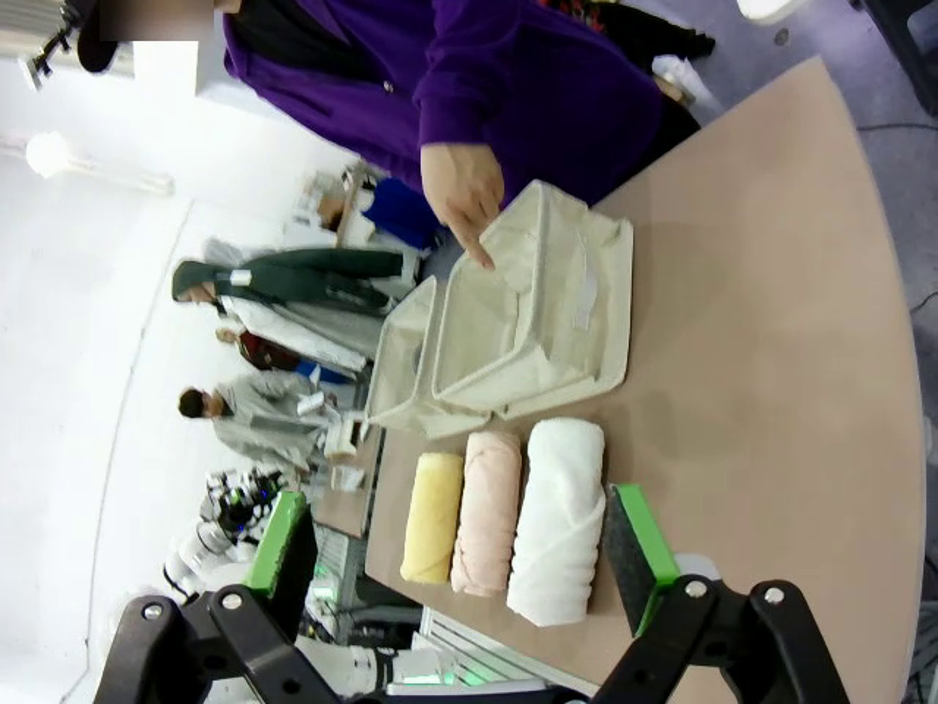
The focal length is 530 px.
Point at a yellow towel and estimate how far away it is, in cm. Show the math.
Pixel: (437, 483)
Edge pixels: (423, 583), (441, 453)
Apparent size = sqrt((441 - 423)**2 + (583 - 453)**2) = 131 px
Real size ~ 21.0 cm
Distance = focal length * real size / apparent size = 530 * 21.0 / 131 = 85.0 cm
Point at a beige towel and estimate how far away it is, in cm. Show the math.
Pixel: (493, 453)
Edge pixels: (478, 594), (497, 434)
Apparent size = sqrt((497 - 478)**2 + (594 - 434)**2) = 161 px
Real size ~ 20.9 cm
Distance = focal length * real size / apparent size = 530 * 20.9 / 161 = 68.8 cm
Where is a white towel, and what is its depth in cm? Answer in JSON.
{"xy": [564, 499], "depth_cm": 50.8}
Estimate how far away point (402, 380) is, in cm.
104.1
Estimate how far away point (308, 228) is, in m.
4.508
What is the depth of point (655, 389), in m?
0.519
